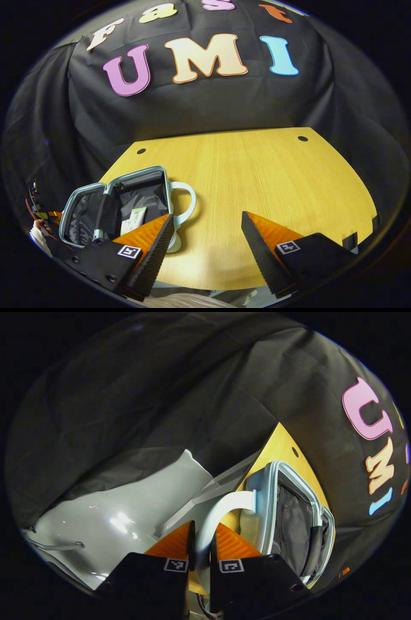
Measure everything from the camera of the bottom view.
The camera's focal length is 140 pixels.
> What's the range from the camera to the spot at (275, 386)? Reply in plain English.
The depth is 48.3 cm.
> Is the small light-blue hard-shell suitcase at (263, 504) nearer to the camera than the spot at (300, 462), or the other way round? Reply in plain English.
The small light-blue hard-shell suitcase at (263, 504) is the nearer one.
> How far away from the viewer does the spot at (200, 468) sit? Reply in plain English.
Looks like 113.8 cm.
